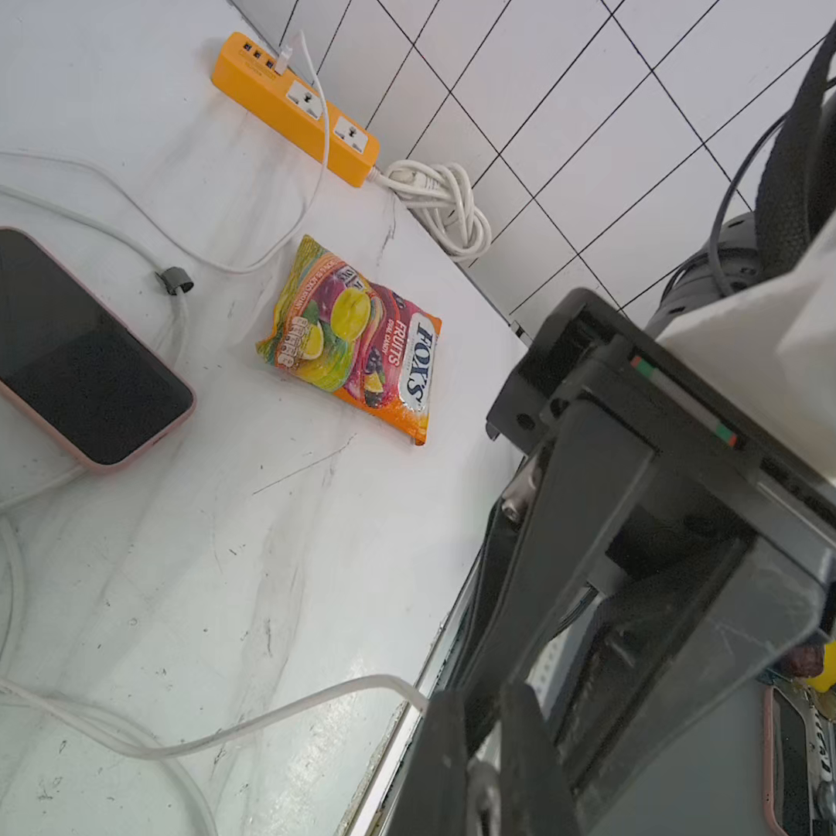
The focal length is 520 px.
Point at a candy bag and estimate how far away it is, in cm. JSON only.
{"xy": [353, 337], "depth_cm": 42.2}
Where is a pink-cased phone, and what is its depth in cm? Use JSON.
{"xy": [94, 465], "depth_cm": 29.5}
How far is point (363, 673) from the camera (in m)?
0.351
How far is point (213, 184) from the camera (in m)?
0.436
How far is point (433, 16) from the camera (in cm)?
53.3
